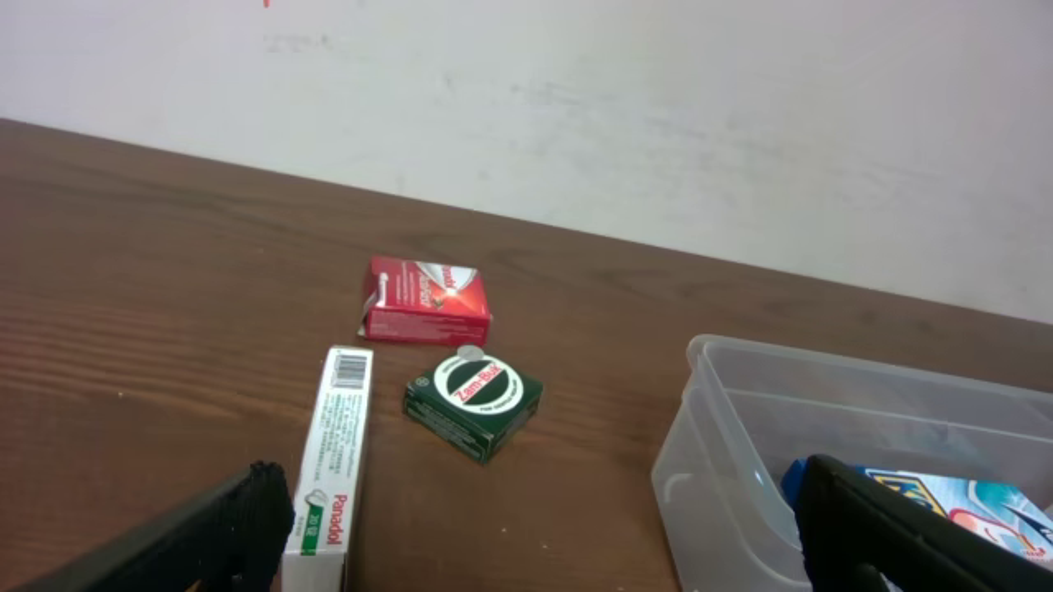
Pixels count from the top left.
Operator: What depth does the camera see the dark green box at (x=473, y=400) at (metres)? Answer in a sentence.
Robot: The range from the camera to the dark green box at (x=473, y=400) is 0.319 m.
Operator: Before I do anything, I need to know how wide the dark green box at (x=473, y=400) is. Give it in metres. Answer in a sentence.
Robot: Measured across, the dark green box at (x=473, y=400) comes to 0.063 m.
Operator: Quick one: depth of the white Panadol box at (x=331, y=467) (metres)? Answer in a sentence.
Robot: The distance from the camera to the white Panadol box at (x=331, y=467) comes out to 0.226 m.
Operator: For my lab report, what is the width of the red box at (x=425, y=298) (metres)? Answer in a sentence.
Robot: The span of the red box at (x=425, y=298) from edge to edge is 0.088 m.
